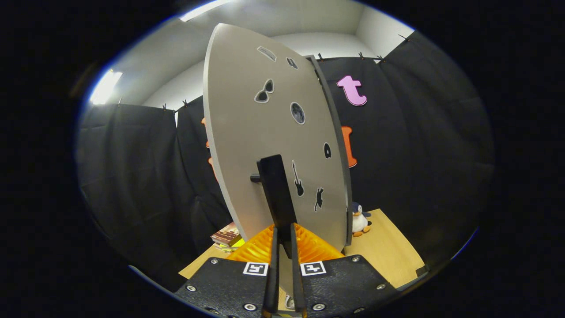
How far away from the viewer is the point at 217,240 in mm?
303

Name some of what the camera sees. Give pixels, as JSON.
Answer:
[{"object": "wooden tabletop", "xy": [388, 251]}, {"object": "grey shoe cabinet door", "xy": [260, 128]}, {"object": "penguin plush toy", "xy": [360, 219]}]
